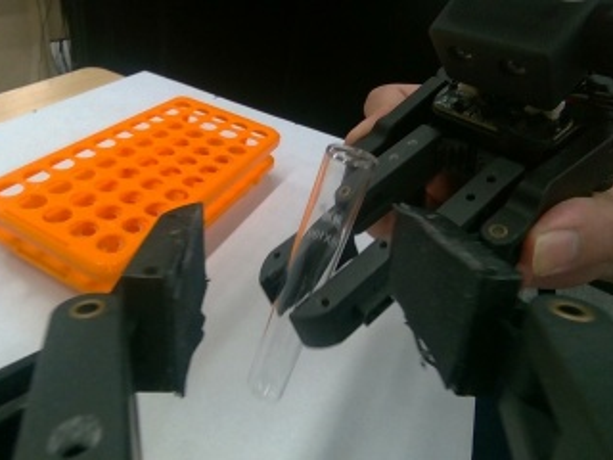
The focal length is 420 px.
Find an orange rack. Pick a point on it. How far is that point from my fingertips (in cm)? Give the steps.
Where the fingertips would meet: pixel (293, 237), depth ≈ 11.2 cm
Orange rack: pixel (71, 209), depth ≈ 27.4 cm
Forward = object depth − fingertip depth = 27.4 − 11.2 = 16.2 cm
Right of the fingertips ≈ -13.1 cm
Down from the fingertips ≈ -1.5 cm
Total distance = √(forward² + right² + down²) = √(16.2² + (-13.1)² + (-1.5)²) = 20.9 cm
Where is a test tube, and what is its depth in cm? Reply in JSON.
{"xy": [347, 163], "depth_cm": 11.5}
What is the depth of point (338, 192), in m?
0.117
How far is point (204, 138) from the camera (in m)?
0.376
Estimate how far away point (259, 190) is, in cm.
41.2
